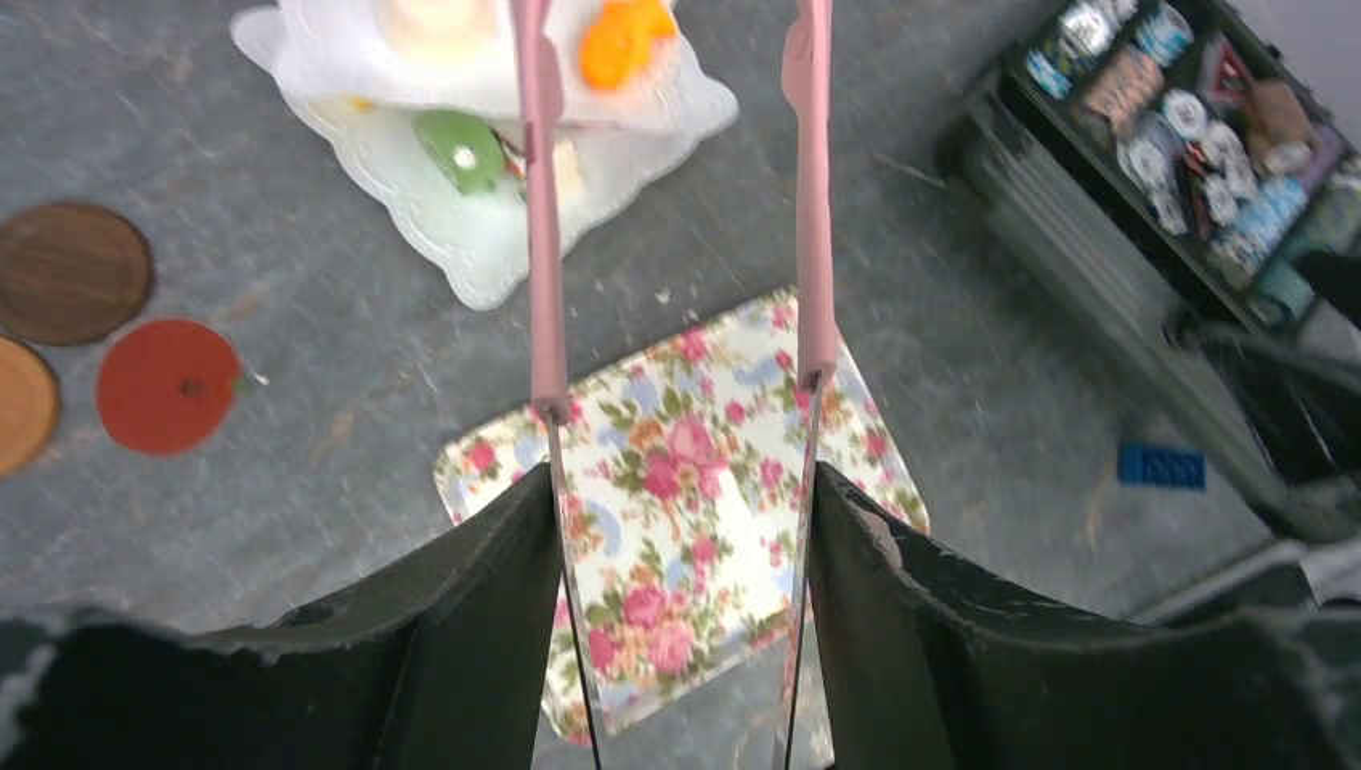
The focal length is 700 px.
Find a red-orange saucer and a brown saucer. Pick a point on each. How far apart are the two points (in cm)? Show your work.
Red-orange saucer: pixel (169, 385), depth ≈ 42.7 cm
Brown saucer: pixel (71, 271), depth ≈ 41.9 cm
Gap in the image plane ≈ 8.8 cm
Depth gap = 42.7 - 41.9 = 0.8 cm
Straight-line distance = √(gap in the image plane² + depth gap²) = √(8.8² + 0.8²) = 8.8 cm
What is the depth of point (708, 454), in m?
0.488
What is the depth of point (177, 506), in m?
0.421
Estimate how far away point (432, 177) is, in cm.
46.7
